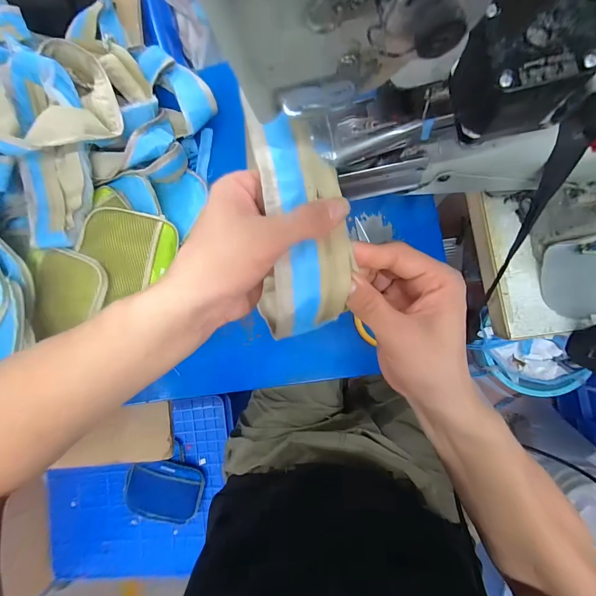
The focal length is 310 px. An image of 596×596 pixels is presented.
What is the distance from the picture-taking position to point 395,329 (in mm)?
213

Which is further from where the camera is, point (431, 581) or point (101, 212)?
point (101, 212)

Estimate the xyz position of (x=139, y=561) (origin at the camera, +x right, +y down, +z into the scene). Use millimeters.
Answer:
(-425, 707, 831)

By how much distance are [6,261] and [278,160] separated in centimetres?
42.7

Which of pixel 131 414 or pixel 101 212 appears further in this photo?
pixel 131 414

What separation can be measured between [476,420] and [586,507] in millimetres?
908

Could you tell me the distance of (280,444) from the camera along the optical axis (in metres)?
0.455

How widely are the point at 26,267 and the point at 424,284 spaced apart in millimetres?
502

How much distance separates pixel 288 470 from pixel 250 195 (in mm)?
411

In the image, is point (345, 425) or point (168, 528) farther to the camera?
point (168, 528)

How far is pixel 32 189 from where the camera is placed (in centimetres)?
45.7

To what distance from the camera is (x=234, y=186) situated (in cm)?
20.9

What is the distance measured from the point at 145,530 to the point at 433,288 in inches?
40.23

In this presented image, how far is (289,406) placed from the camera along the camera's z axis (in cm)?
50.1

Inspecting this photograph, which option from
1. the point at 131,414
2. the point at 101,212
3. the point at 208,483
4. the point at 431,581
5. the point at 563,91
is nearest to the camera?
the point at 563,91

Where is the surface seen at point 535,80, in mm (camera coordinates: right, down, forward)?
(96, -88, 125)

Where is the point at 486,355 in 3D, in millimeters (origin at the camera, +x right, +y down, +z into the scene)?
(504, 154, 829)

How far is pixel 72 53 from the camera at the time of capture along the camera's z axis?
473 mm

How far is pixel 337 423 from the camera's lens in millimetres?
533

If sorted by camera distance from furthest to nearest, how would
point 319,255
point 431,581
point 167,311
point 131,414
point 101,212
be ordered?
point 131,414 → point 101,212 → point 431,581 → point 319,255 → point 167,311

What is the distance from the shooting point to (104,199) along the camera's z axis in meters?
0.488

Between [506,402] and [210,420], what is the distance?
3.153 feet

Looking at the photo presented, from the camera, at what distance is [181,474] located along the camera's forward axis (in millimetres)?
820
